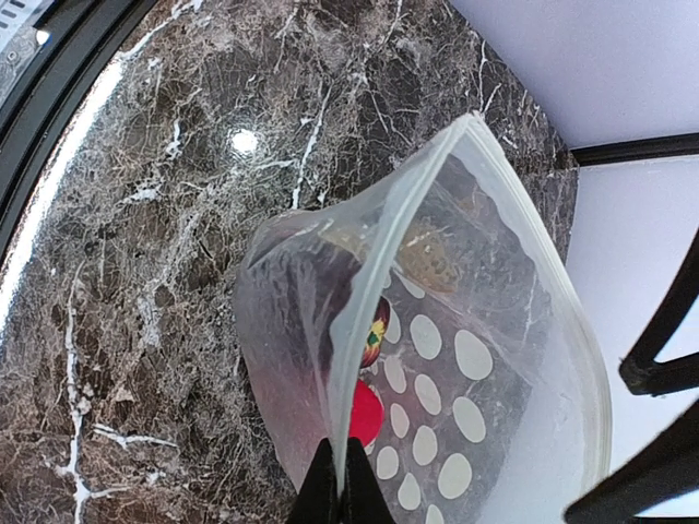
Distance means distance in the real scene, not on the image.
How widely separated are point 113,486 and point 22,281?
0.591 ft

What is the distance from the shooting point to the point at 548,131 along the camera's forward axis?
565 millimetres

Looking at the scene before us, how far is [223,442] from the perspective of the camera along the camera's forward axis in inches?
11.30

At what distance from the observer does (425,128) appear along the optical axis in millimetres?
398

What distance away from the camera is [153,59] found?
0.244 m

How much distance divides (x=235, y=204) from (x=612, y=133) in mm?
712

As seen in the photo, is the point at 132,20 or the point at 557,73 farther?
the point at 557,73

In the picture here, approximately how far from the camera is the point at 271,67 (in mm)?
299

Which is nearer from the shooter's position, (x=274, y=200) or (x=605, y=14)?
(x=274, y=200)

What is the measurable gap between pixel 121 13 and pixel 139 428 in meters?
0.338

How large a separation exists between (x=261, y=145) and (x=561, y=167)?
1.837 feet

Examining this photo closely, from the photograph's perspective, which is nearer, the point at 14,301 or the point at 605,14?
the point at 14,301

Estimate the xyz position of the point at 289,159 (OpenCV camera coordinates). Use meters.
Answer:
(-0.043, -0.089, 0.314)

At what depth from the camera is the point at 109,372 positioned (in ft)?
0.782

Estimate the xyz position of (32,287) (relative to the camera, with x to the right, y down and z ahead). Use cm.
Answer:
(-22.1, 1.8, 20.6)

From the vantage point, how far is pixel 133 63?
236 millimetres

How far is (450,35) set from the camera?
42.6 cm
